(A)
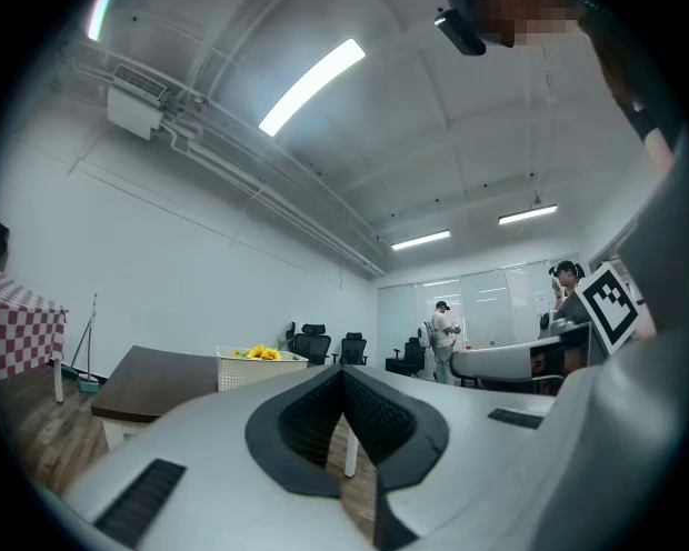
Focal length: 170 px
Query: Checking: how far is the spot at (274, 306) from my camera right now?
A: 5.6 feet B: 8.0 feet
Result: B
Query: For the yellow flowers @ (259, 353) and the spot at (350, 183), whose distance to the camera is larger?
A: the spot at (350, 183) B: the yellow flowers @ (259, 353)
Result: A
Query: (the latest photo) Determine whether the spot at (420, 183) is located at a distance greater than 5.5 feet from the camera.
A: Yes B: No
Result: A
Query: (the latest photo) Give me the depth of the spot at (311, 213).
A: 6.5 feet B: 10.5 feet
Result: B
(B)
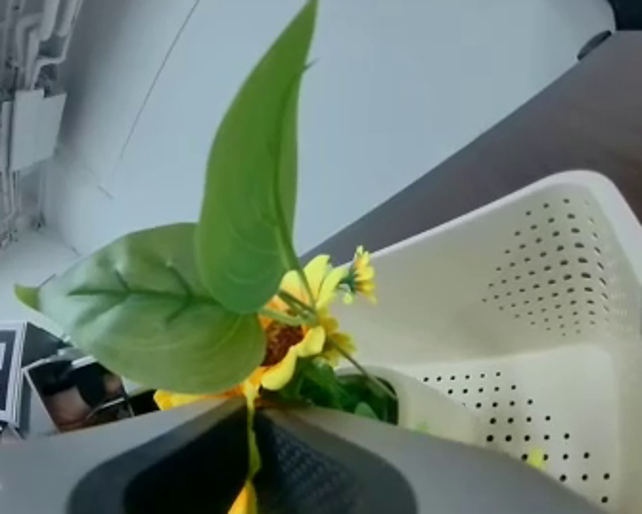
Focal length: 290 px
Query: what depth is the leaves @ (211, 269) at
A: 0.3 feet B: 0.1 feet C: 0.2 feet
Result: A
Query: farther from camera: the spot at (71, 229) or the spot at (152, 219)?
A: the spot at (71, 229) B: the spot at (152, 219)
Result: A
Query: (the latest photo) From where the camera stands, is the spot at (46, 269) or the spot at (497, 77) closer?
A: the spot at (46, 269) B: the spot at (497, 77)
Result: B
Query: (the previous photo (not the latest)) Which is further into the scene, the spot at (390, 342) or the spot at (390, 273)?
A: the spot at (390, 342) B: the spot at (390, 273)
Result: B
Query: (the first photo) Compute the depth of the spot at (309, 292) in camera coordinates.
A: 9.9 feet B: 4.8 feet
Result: A
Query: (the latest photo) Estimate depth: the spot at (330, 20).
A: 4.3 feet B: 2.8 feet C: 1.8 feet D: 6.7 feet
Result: A
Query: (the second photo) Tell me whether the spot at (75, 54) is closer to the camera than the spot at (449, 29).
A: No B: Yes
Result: A
